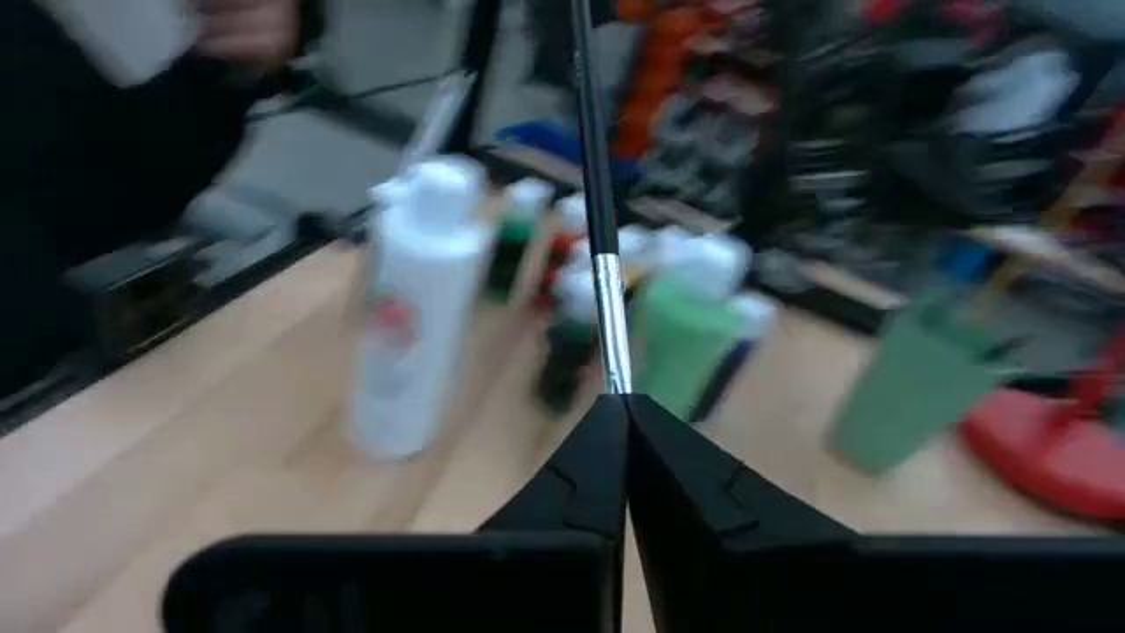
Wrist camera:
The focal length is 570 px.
Input: need width of the white bottle at 428,234
(in m)
Output: 0.050
Input: Estimate the distance from the camera to the green bottle at 689,326. (in m)
Output: 0.267
Input: Estimate the distance from the camera to the white bottle at 428,234. (in m)
Output: 0.247
